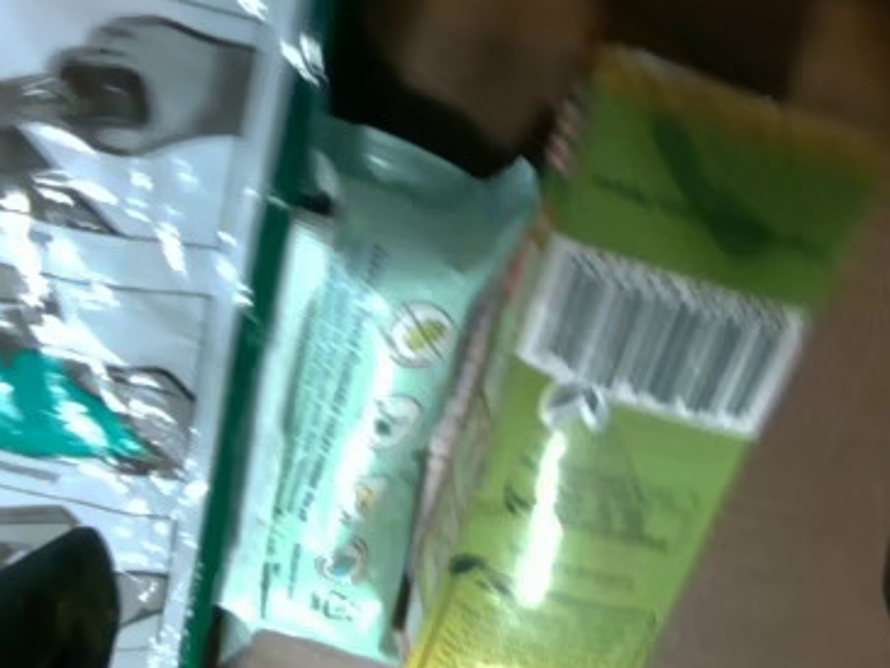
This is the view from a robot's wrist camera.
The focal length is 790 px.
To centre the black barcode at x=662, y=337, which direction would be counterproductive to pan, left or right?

left

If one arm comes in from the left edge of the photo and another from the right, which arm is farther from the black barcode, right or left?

left

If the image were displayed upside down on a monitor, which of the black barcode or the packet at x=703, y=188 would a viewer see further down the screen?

the packet

